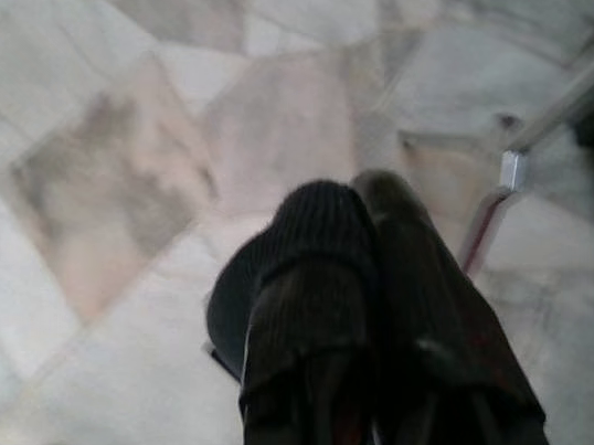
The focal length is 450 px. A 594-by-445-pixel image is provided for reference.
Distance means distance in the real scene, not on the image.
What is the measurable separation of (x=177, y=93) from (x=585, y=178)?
770mm

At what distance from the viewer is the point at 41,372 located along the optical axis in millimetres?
637

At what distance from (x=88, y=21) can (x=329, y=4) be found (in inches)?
18.68

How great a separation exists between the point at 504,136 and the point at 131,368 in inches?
22.47

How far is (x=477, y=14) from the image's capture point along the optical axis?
895 millimetres

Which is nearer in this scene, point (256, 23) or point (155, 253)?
point (155, 253)

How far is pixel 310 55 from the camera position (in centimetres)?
84.9

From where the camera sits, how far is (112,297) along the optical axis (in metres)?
0.68

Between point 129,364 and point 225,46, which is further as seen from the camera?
point 225,46

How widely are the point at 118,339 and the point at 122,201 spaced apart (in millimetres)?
225

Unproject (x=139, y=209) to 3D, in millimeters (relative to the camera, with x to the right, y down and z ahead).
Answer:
(-261, -22, 729)

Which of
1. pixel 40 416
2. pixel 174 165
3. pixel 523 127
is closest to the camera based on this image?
pixel 523 127

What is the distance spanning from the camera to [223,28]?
86.0 cm

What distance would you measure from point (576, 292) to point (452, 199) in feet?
0.88

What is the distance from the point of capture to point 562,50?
34.64 inches

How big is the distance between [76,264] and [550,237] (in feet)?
2.67

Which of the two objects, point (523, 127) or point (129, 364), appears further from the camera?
point (129, 364)

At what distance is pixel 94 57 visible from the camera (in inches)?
32.60

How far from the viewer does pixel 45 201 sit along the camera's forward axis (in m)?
0.73

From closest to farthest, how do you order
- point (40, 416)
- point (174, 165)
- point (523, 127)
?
point (523, 127) < point (40, 416) < point (174, 165)

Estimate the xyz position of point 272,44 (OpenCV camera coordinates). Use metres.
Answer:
(-0.048, -0.340, 0.853)

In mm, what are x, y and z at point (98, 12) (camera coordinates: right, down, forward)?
(-391, -414, 860)

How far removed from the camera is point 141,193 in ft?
2.42
